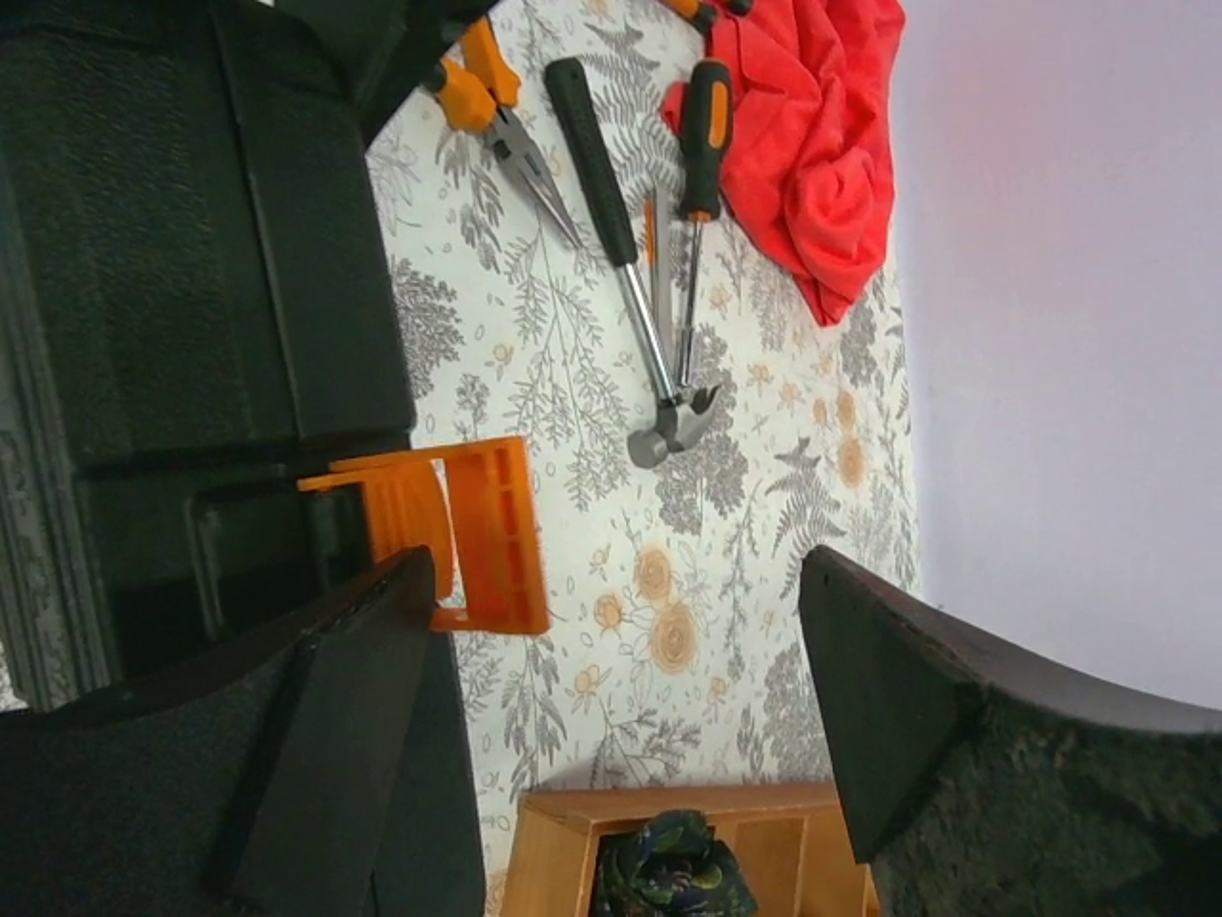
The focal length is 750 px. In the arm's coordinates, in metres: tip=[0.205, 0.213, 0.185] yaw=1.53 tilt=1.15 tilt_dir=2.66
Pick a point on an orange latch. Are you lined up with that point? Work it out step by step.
Orange latch: pixel (476, 524)
Spot straight below the gripper: (285, 548)
Offset right in the picture ≈ -0.023 m (measured parallel to the ground, though from here the point appears right of the landing spot)
Offset up in the picture ≈ 0.007 m
Picture right, in the arm's axes = (cos(yaw), sin(yaw)) = (cos(1.53), sin(1.53)) = (0.041, 0.999)
Picture up, in the arm's axes = (-sin(yaw), cos(yaw)) = (-0.999, 0.041)
Move = offset right * picture right + offset up * picture up = -0.023 * (0.041, 0.999) + 0.007 * (-0.999, 0.041) = (-0.008, -0.023) m
Target = tip + move = (0.205, 0.213) + (-0.008, -0.023) = (0.197, 0.190) m
Distance to move = sqrt((-0.008)^2 + (-0.023)^2) = 0.024 m
Lined up (within 0.02 m)? 0.024 >= 0.02, so no
